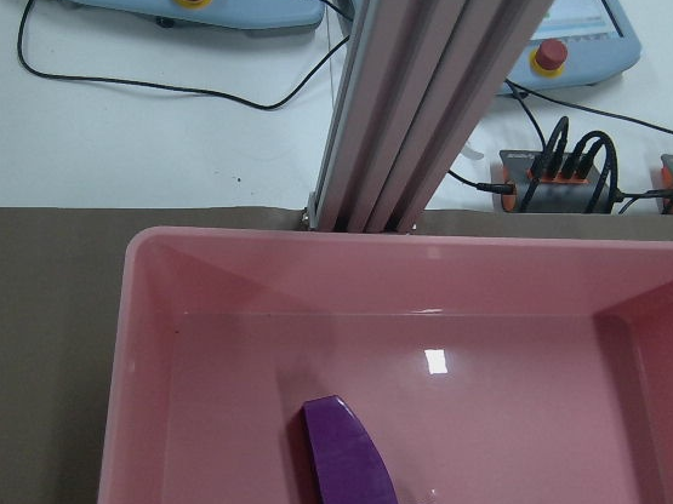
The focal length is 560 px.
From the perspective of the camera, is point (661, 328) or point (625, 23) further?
point (625, 23)

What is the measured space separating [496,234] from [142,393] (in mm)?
256

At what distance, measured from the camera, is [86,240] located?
1.164ft

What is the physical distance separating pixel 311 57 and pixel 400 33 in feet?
1.28

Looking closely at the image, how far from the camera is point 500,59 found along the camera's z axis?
217 millimetres

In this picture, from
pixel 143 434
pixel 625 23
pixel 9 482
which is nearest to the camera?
pixel 143 434

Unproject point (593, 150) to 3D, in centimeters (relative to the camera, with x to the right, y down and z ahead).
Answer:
(23.0, -9.1, 50.2)

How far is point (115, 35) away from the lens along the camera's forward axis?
0.55 m

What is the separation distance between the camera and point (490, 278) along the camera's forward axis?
1.035ft

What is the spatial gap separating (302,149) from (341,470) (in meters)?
0.32

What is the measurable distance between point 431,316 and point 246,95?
30.2 cm

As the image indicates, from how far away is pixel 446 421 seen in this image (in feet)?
1.12

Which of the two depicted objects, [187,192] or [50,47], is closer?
[187,192]

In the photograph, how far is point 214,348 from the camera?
0.34m

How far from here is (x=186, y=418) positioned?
32.0 cm

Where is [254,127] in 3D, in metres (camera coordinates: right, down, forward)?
(-0.077, -0.117, 0.533)

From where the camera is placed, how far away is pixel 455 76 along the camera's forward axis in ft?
0.74

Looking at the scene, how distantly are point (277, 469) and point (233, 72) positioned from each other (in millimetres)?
387

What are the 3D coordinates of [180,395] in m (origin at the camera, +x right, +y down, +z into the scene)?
(-0.089, 0.082, 0.324)

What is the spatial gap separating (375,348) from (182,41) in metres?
0.38

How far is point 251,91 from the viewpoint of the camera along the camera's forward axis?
1.798 feet

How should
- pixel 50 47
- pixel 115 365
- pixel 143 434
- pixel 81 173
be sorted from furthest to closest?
pixel 50 47, pixel 81 173, pixel 143 434, pixel 115 365

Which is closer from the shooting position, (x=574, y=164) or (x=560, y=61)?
(x=574, y=164)
